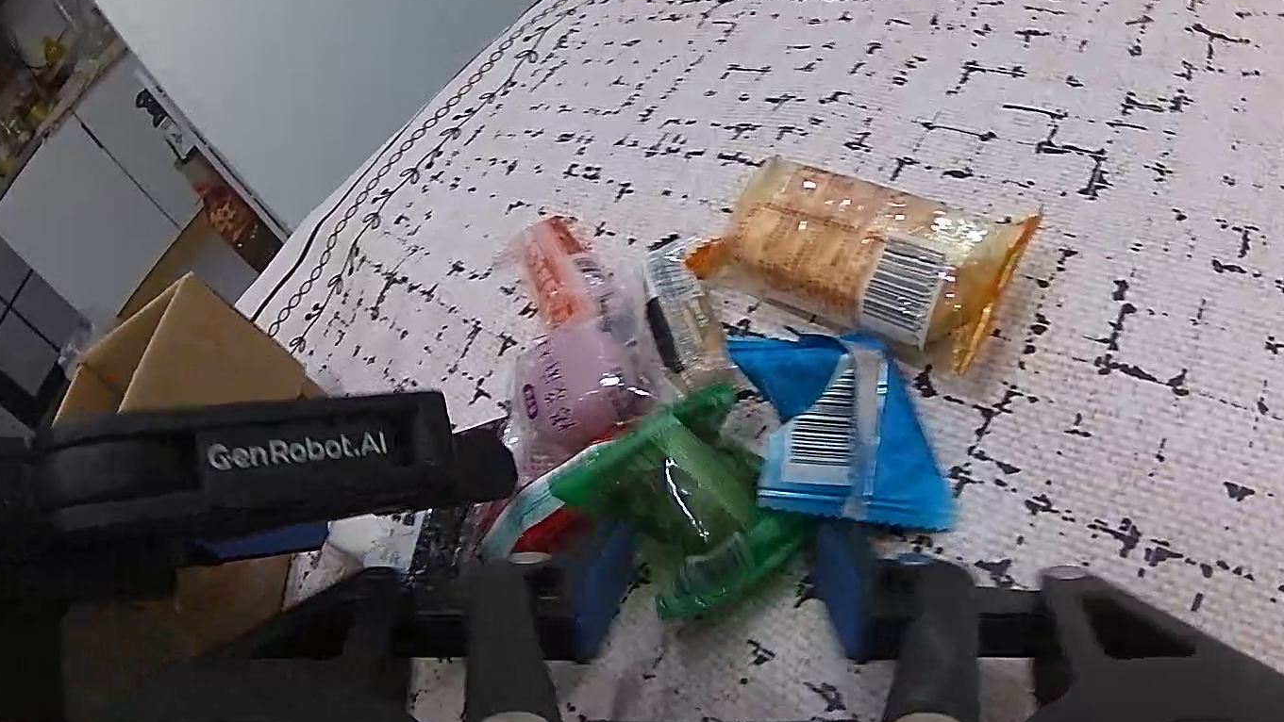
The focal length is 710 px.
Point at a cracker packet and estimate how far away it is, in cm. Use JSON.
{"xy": [909, 270], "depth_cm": 16.8}
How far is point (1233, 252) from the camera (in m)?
0.15
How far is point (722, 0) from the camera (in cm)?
33.5
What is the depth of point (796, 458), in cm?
14.8
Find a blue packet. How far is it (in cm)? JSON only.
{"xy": [846, 450], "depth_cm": 14.7}
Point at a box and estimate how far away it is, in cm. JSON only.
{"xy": [186, 352], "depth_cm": 21.2}
